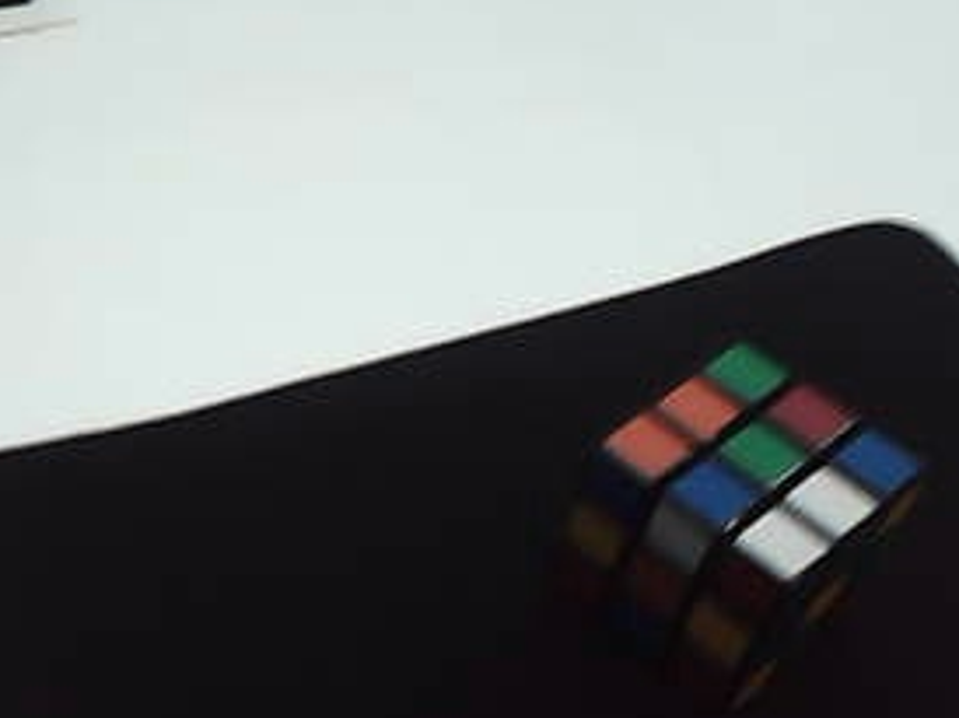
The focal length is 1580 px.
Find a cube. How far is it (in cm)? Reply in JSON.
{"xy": [729, 513], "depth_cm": 36.5}
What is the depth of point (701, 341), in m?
0.486
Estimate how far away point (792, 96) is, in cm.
57.7
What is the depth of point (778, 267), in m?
0.510
